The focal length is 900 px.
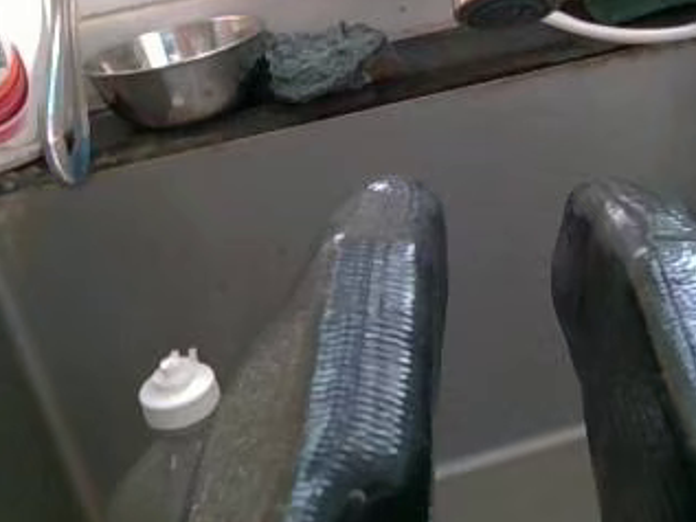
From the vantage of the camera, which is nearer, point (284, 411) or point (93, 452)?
point (284, 411)

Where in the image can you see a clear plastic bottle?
(172, 474)

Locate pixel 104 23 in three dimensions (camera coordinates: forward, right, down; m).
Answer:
(0.436, -0.121, -0.119)

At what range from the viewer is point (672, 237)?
75 mm

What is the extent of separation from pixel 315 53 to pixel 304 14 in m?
0.043

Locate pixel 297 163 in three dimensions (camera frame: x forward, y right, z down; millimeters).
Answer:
(410, -23, -46)

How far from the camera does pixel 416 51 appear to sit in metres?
0.426

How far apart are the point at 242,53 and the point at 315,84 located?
0.037m

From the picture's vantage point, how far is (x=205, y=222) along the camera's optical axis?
41.9cm

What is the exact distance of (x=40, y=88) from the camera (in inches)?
15.52

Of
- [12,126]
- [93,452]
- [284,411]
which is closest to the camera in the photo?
[284,411]

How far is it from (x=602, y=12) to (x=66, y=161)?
0.865ft

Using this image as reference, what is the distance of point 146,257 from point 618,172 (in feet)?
0.774

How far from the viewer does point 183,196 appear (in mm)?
412

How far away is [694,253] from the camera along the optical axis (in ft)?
0.236

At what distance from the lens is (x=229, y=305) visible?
1.448 feet

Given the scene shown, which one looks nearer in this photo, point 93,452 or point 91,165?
point 91,165

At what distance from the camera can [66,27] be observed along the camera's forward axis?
39.8 centimetres
